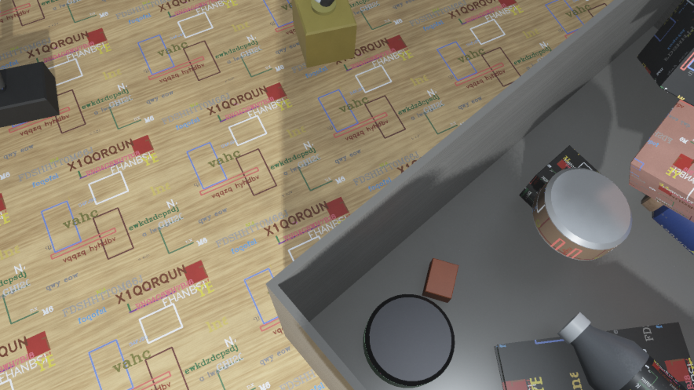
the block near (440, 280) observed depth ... 0.579 meters
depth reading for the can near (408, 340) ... 0.542 meters
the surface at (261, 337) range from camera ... 0.575 meters
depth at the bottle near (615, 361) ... 0.511 meters
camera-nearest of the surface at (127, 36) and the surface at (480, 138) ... the surface at (480, 138)
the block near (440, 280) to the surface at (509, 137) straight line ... 0.161 meters
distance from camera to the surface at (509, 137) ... 0.592 meters
